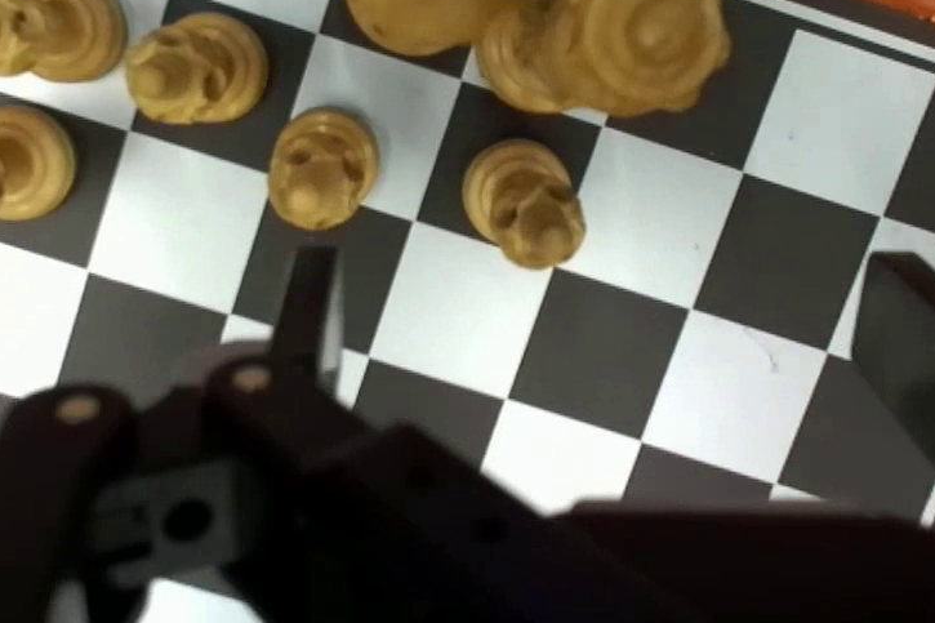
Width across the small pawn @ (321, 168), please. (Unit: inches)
1.0
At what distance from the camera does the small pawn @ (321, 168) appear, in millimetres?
216
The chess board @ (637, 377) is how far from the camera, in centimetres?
26.0
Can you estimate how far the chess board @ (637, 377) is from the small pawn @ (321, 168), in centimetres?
10.9
